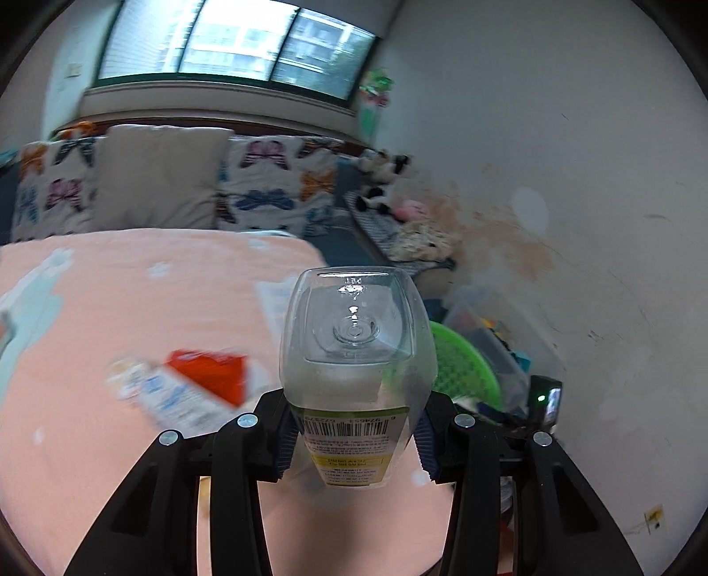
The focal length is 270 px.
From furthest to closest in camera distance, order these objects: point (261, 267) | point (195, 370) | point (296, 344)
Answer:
point (261, 267), point (195, 370), point (296, 344)

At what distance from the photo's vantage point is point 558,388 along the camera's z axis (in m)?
0.268

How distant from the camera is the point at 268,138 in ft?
3.209

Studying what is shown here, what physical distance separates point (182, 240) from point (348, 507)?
0.533 m

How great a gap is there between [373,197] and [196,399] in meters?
1.322

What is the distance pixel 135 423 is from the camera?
208mm

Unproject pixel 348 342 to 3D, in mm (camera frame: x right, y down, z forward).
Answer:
(-1, 12, 77)

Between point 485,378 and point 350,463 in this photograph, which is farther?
point 485,378

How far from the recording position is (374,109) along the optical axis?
1382 millimetres

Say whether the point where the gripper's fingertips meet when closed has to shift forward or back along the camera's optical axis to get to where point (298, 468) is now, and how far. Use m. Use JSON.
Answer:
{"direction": "forward", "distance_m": 0.126}

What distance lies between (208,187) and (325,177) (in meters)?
0.546

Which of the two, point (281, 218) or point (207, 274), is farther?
point (281, 218)

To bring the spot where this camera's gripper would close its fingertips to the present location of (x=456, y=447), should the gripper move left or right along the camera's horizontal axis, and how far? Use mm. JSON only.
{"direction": "right", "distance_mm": 31}

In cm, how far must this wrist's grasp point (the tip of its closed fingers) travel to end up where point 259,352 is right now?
26.1

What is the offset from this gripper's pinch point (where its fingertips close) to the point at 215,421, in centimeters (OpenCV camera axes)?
(-10.6, 5.8, 4.7)

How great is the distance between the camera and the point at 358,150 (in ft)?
4.763

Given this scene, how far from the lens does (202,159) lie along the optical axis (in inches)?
33.93

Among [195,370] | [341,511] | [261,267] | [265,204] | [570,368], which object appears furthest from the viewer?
[265,204]

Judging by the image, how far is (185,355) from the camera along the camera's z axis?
0.284 metres

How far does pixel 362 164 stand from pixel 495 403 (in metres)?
1.292

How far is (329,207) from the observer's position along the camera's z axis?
129.5 cm

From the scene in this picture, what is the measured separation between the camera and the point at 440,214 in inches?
48.18

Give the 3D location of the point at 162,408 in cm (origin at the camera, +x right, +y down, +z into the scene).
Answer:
(-14.9, 8.4, 16.3)

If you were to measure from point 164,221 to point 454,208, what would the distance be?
1.261 m

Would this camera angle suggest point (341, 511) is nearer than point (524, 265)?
Yes

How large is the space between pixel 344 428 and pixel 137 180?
1.184 meters

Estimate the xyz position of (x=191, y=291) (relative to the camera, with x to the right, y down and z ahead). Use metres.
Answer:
(-0.258, -0.016, 0.383)
